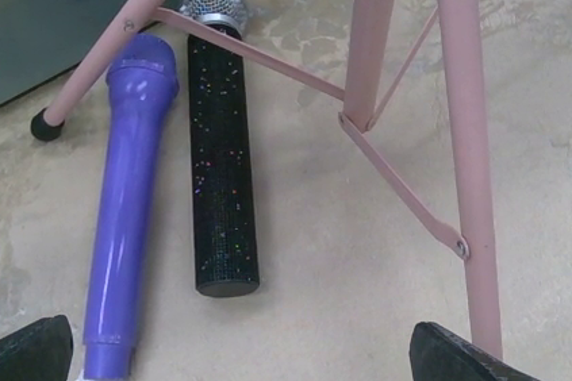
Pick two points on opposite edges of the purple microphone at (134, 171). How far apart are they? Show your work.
Real size ≈ 22.9 cm
Edge pixels: (115, 378), (147, 34)
Size in pixels = √((147 - 115)² + (378 - 34)²) = 345 px
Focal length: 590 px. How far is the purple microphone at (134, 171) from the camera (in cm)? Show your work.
Distance from the camera = focal length × real size / size in pixels = 590 × 22.9 / 345 = 39.2 cm
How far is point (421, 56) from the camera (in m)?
0.433
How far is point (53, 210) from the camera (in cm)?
40.2
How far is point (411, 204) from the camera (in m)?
0.281
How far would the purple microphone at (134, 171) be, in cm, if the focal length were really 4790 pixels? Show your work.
Distance from the camera = focal length × real size / size in pixels = 4790 × 22.9 / 345 = 317.9 cm
